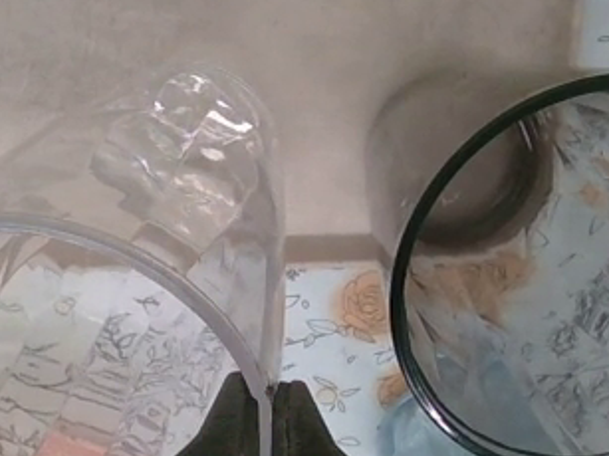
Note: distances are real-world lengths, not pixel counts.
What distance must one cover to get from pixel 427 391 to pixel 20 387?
9.6 cm

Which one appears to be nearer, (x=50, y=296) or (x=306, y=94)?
(x=50, y=296)

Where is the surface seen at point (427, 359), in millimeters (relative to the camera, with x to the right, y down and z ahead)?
(27, 29, 169)

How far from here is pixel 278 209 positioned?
26.6 cm

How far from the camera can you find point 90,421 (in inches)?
7.31

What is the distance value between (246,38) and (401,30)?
53mm

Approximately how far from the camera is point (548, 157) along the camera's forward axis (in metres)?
0.279

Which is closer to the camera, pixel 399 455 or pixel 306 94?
pixel 306 94

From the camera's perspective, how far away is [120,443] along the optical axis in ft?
0.604

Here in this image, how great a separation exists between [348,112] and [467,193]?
0.052m

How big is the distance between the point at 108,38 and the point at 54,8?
2.0cm

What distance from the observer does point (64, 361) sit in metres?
0.194

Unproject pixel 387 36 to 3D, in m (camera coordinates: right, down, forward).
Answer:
(0.028, -0.065, 0.272)

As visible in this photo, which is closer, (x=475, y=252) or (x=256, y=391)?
(x=256, y=391)

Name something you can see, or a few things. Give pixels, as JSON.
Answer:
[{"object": "smoky grey glass", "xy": [606, 270]}, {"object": "clear glass", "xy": [60, 300]}]

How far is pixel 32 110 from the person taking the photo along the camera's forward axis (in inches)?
10.77

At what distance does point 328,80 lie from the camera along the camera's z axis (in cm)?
27.5

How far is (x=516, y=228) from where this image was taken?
0.284 m
